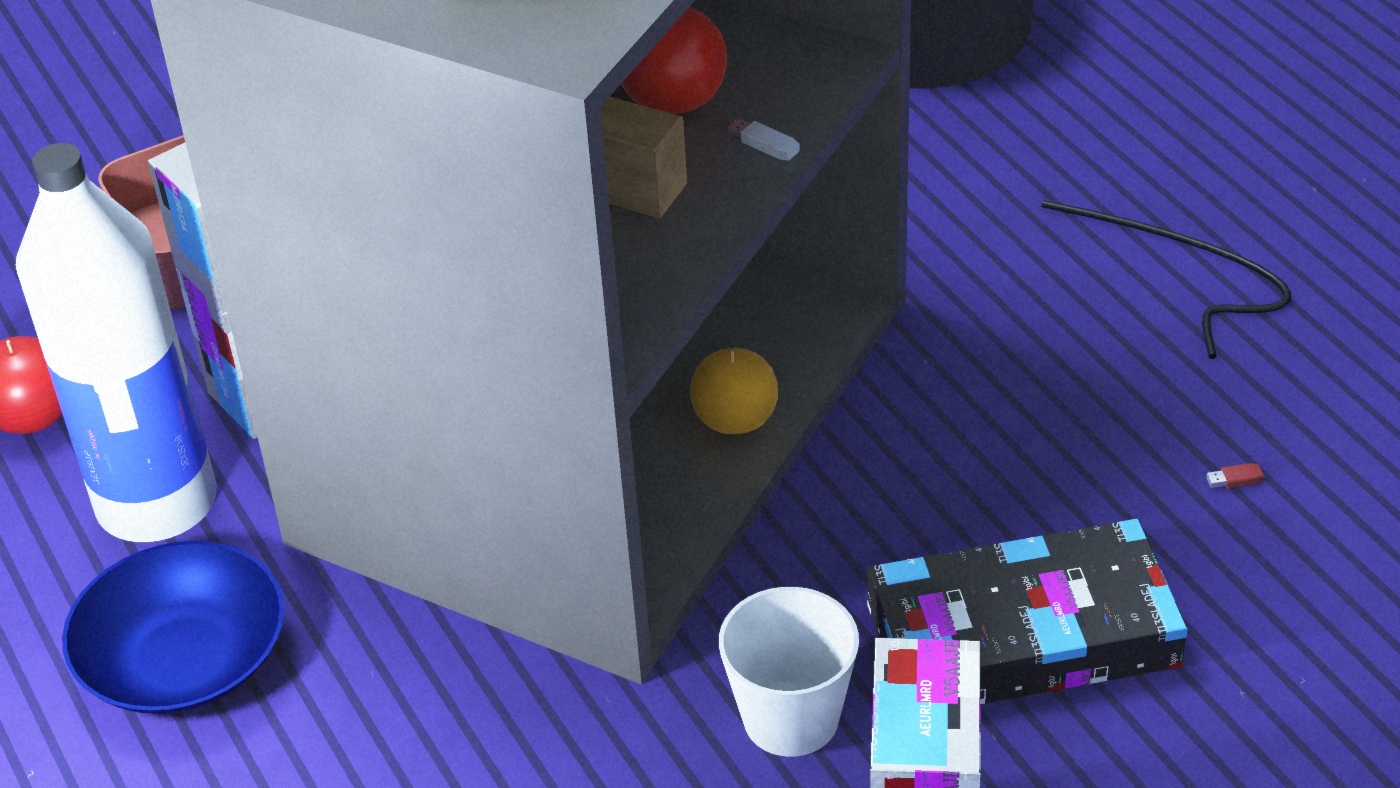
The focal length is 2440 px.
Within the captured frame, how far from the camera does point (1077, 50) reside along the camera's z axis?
6.835 feet

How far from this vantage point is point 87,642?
5.347 ft

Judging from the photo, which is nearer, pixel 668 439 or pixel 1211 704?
pixel 1211 704

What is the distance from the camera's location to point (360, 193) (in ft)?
4.641

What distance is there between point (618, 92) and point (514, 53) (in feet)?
1.177

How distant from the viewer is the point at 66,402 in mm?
1640

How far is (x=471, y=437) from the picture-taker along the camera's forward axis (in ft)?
4.986

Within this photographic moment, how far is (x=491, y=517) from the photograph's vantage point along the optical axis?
156.7 centimetres

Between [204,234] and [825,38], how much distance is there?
44.7 centimetres

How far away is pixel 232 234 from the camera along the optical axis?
4.929ft

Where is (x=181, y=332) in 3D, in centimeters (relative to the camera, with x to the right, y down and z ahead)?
(-39.9, -4.7, 187.8)

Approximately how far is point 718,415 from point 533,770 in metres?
0.299

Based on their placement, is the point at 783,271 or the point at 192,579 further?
the point at 783,271

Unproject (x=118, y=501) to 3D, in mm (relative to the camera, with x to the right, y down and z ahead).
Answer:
(-404, 75, 1694)

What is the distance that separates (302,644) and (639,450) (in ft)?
0.907

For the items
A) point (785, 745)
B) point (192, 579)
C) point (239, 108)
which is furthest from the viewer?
point (192, 579)

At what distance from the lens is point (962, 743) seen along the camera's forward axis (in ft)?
4.460
